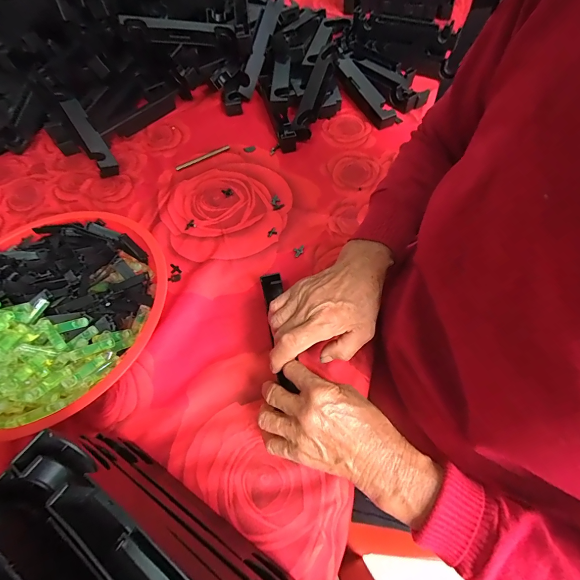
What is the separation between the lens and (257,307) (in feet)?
1.305

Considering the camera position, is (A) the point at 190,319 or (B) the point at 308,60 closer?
(A) the point at 190,319

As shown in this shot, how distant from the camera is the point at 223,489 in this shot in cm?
29.8

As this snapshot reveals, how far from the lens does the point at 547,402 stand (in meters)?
0.179

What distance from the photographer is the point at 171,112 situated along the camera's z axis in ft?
2.105

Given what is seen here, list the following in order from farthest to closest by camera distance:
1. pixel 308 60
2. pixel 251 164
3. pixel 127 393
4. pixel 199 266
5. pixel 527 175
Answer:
pixel 308 60
pixel 251 164
pixel 199 266
pixel 127 393
pixel 527 175

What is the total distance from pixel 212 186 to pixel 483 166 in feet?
1.325

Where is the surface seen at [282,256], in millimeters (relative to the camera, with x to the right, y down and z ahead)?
(-10, -44, 434)

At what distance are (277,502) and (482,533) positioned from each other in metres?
0.158

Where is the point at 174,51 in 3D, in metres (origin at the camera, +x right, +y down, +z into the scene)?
(-0.209, -0.429, 0.591)

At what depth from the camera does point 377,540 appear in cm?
43.3

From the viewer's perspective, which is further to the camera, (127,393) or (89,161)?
(89,161)

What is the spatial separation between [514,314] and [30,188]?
667 millimetres

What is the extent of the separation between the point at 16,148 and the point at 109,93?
0.196 m

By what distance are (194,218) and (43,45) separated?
471mm

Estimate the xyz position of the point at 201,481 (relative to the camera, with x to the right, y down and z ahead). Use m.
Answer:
(-0.083, 0.179, 0.306)

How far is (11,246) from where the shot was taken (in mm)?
382

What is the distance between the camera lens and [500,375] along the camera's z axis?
0.202 m

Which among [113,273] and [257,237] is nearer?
[113,273]

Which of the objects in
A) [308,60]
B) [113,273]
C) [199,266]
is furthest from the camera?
[308,60]

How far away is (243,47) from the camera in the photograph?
57.8cm

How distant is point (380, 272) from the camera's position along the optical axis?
32.1 cm

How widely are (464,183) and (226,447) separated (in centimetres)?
30.7
